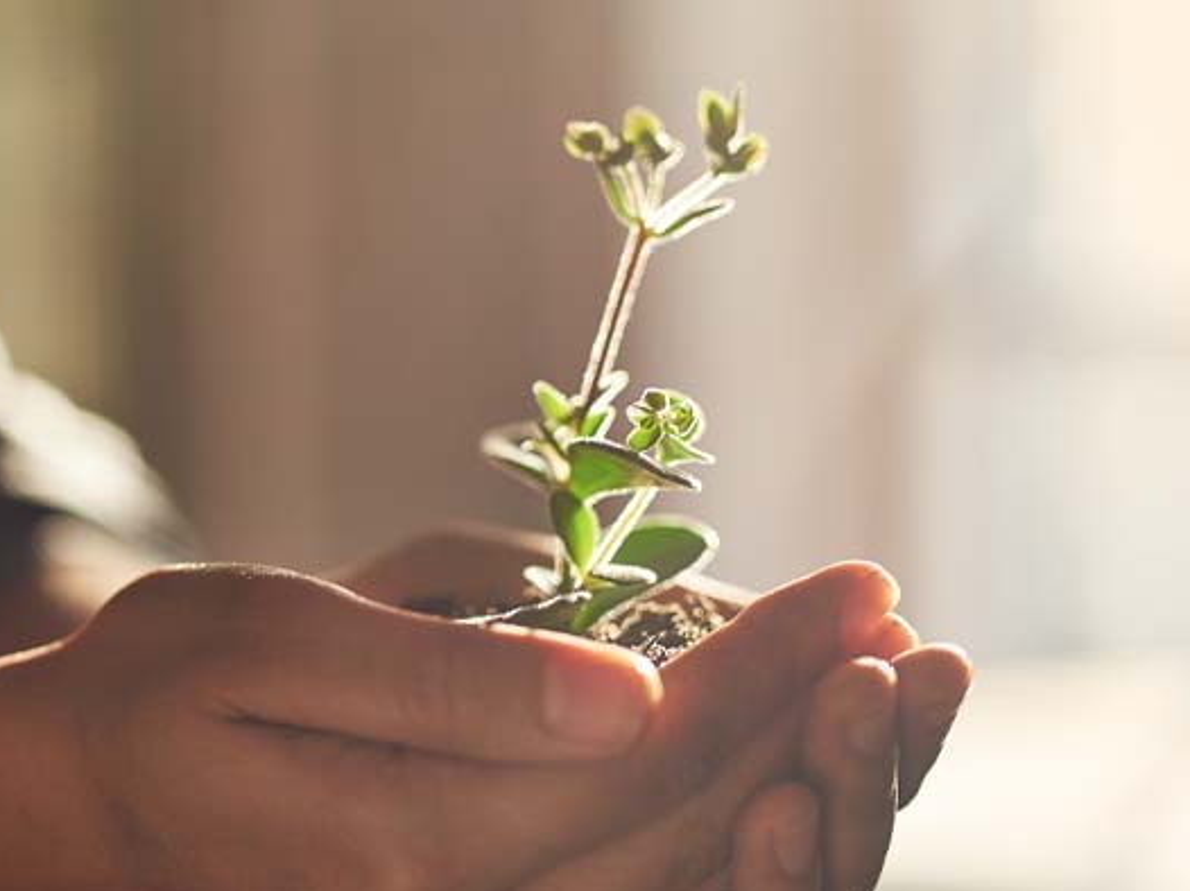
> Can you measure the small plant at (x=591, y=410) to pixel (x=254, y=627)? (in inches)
Approx. 3.4in.
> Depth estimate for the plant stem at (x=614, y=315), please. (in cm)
Approx. 50.1cm.
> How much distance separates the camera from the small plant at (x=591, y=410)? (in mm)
Approx. 511mm.
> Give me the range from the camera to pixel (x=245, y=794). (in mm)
Approx. 469mm.
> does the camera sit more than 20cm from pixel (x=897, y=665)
Yes.
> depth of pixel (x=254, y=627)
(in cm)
Approx. 46.6cm.
